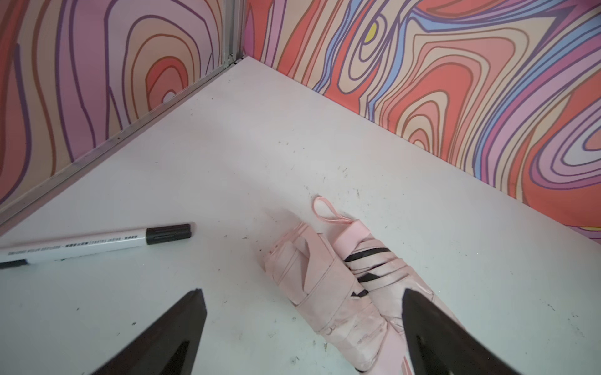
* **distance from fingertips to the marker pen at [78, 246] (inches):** 8.5
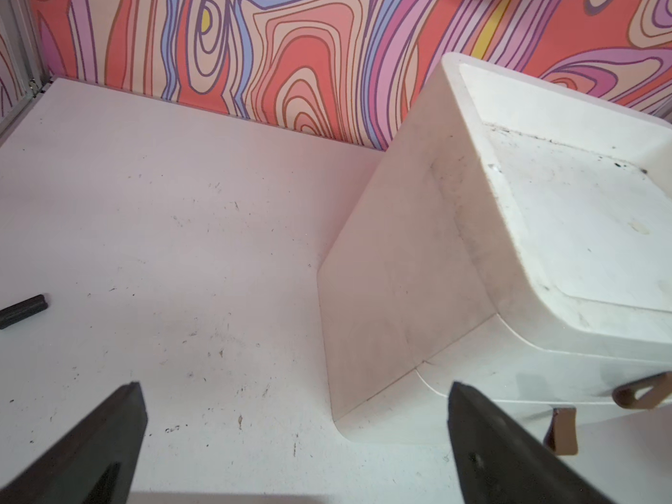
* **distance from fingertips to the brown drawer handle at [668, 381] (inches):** 9.6
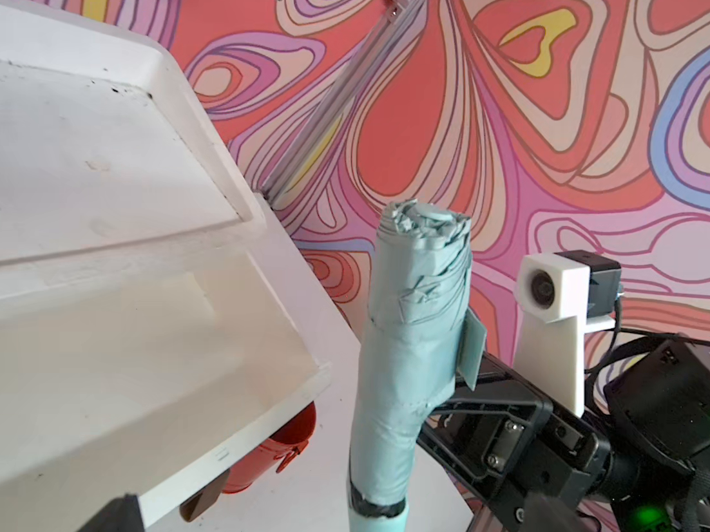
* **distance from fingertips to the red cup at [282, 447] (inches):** 13.8
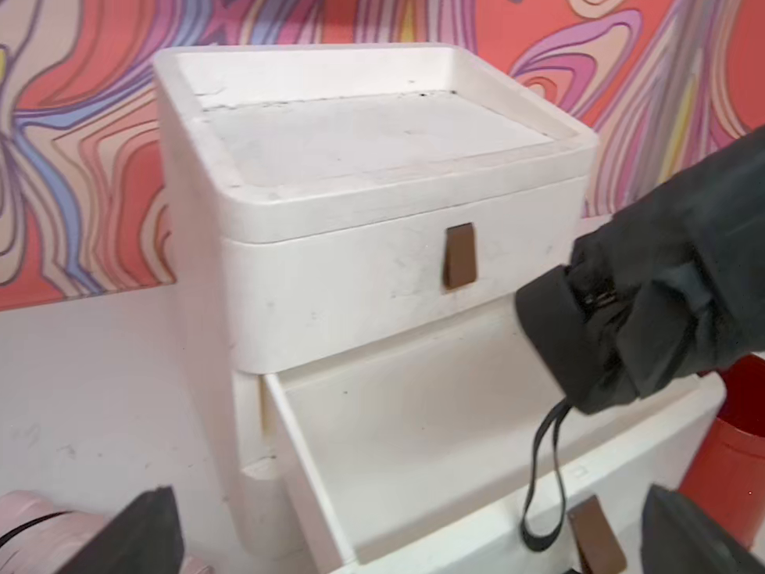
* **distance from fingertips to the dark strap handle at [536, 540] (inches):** 6.8
